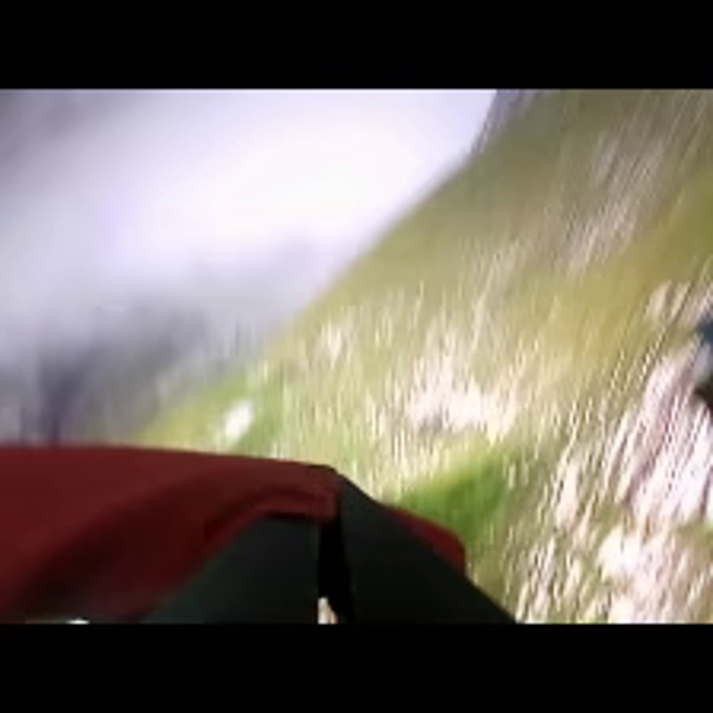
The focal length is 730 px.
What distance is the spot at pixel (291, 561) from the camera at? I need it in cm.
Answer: Looks like 11.7 cm.
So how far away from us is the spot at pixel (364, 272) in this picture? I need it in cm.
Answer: The spot at pixel (364, 272) sits about 61.2 cm away.
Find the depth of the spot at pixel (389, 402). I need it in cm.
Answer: About 57.9 cm.
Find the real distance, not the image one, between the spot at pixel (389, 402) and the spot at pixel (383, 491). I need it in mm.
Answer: It's about 71 mm.
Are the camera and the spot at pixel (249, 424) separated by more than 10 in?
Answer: yes
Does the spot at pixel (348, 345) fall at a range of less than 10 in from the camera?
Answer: no
